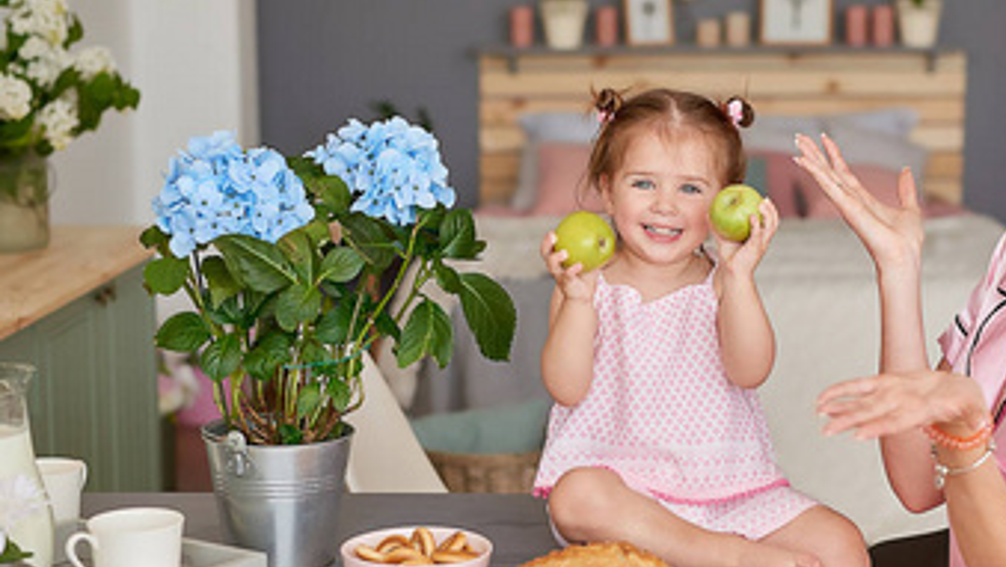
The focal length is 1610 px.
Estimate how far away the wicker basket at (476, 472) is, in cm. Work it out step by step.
Endpoints: (429, 460), (539, 460)
Actual size ≈ 22.8 cm
Size in the image = 539 − 429 = 110 px
Depth = focal length × actual size / size in the image = 1610 × 22.8 / 110 = 333.7 cm
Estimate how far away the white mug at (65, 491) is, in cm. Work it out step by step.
Endpoints: (62, 457), (62, 524)
Actual size ≈ 6.5 cm
Size in the image = 524 − 457 = 67 px
Depth = focal length × actual size / size in the image = 1610 × 6.5 / 67 = 156.2 cm
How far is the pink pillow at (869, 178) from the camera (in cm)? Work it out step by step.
Endpoints: (797, 186), (898, 181)
Actual size ≈ 35.3 cm
Size in the image = √((898 − 797)² + (186 − 181)²) = 101 px
Depth = focal length × actual size / size in the image = 1610 × 35.3 / 101 = 562.7 cm
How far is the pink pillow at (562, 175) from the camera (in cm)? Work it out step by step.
Endpoints: (560, 142), (560, 217)
Actual size ≈ 26.5 cm
Size in the image = 217 − 142 = 75 px
Depth = focal length × actual size / size in the image = 1610 × 26.5 / 75 = 568.9 cm
